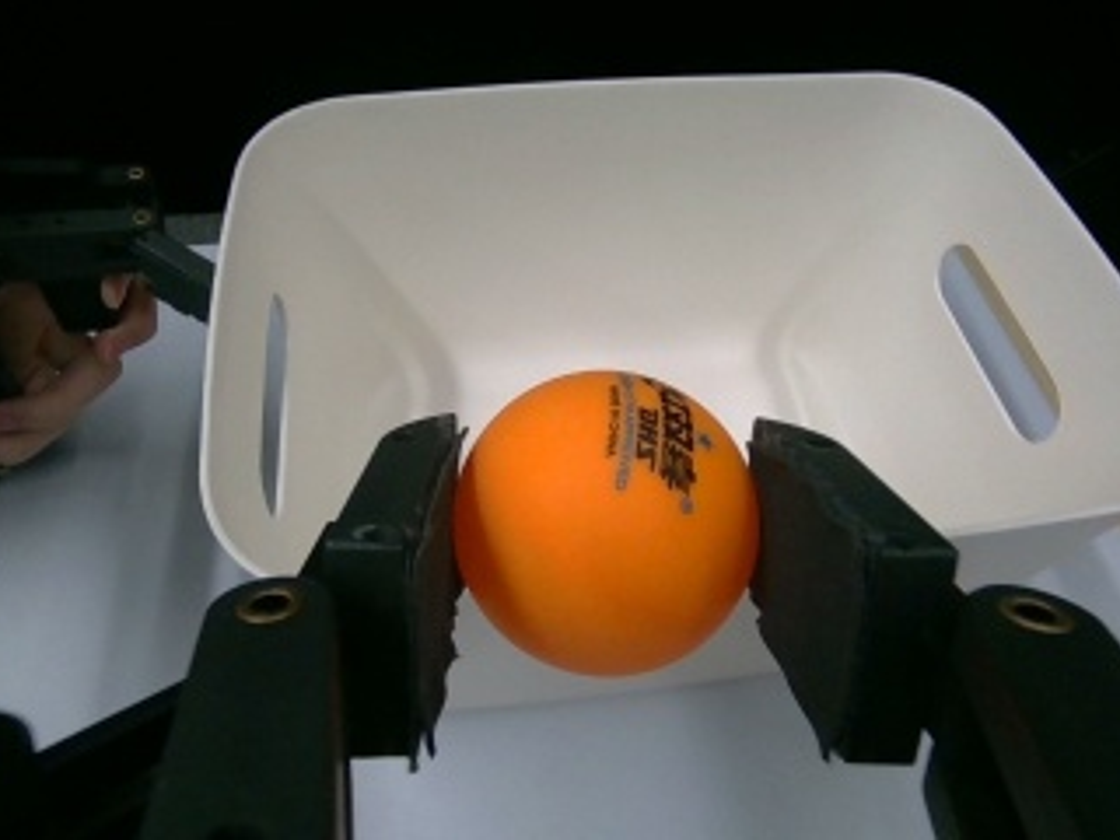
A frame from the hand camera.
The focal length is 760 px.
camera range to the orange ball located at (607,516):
71 mm
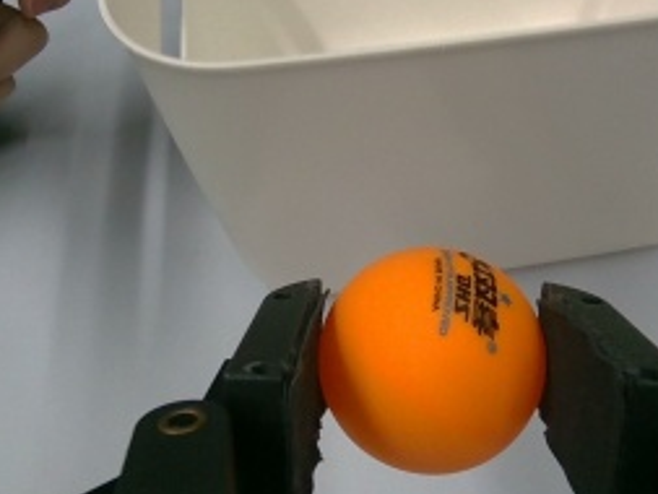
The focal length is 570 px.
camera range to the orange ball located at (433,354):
71 mm
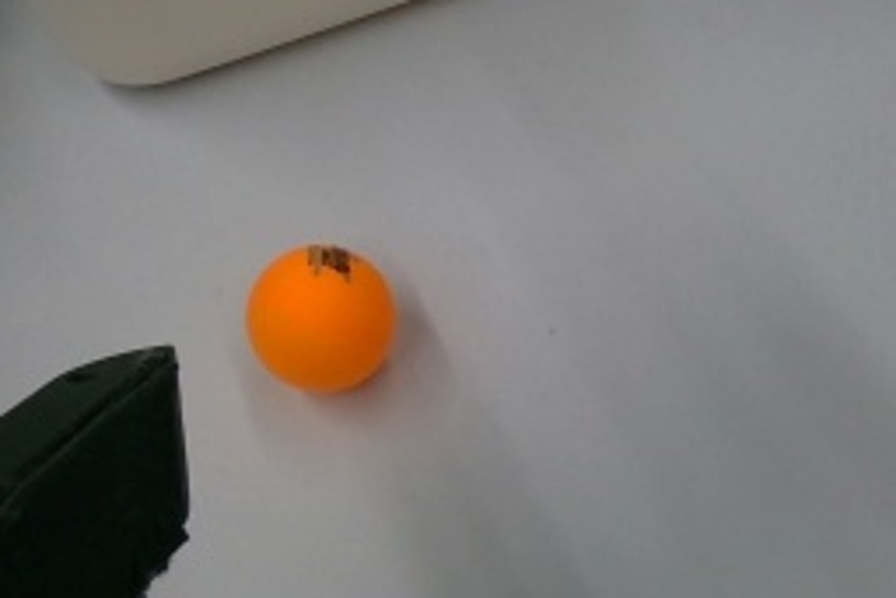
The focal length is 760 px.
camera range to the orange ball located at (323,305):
193 mm
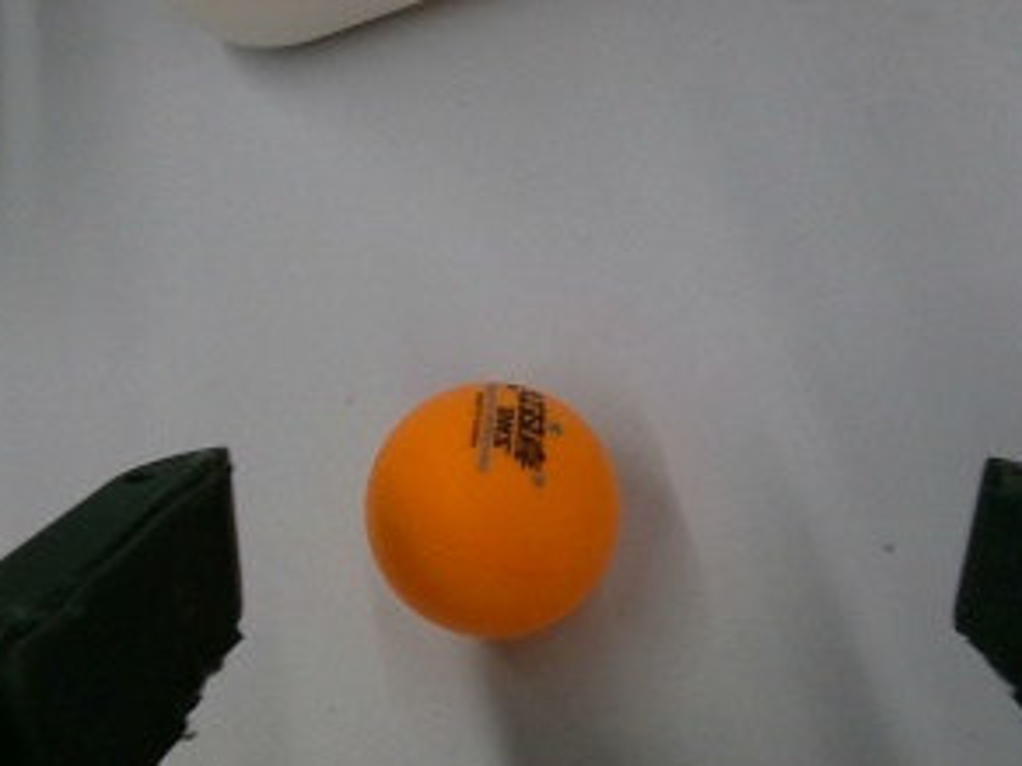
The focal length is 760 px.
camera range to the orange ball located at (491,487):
106 mm
